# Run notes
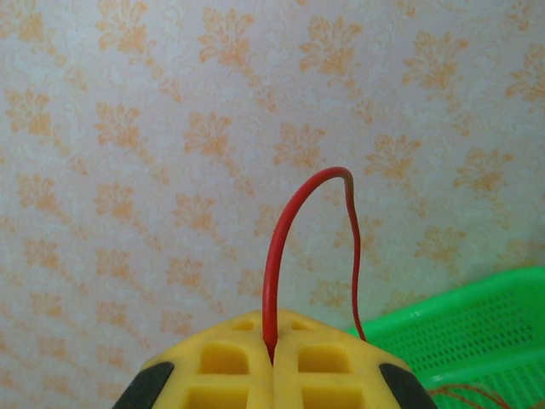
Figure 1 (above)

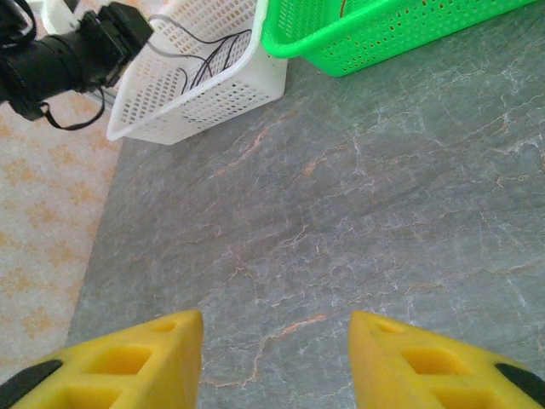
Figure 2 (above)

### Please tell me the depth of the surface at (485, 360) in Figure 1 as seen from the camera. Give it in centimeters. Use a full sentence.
The surface at (485, 360) in Figure 1 sits 39.8 centimetres from the camera.

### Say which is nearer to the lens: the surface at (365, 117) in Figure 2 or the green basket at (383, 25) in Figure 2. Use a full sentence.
Depth-wise, of the surface at (365, 117) in Figure 2 and the green basket at (383, 25) in Figure 2, the nearer is the green basket at (383, 25) in Figure 2.

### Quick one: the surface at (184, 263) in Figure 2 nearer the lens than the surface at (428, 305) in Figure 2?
no

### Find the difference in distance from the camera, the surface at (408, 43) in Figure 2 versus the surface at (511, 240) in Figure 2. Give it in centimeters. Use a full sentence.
Along the optical axis, the surface at (408, 43) in Figure 2 is offset behind the surface at (511, 240) in Figure 2 by 9.4 centimetres.

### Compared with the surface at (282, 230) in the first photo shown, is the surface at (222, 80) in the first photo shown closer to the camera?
no

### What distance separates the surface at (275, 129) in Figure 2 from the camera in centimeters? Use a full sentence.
Seen from the camera, the surface at (275, 129) in Figure 2 lies at a depth of 45.7 centimetres.

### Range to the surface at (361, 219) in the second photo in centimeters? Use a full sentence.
From the look of it, the surface at (361, 219) in the second photo is 33.0 centimetres from the camera.

